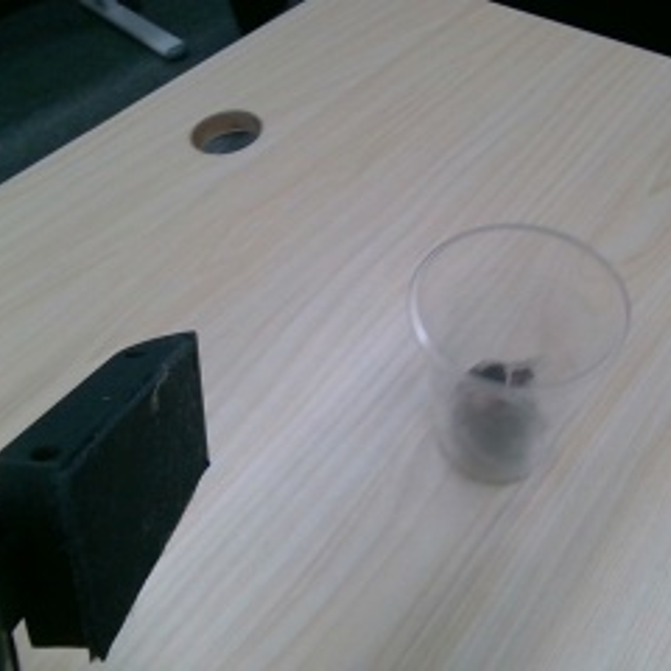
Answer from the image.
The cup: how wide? 7.1cm
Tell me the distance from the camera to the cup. 24.1cm
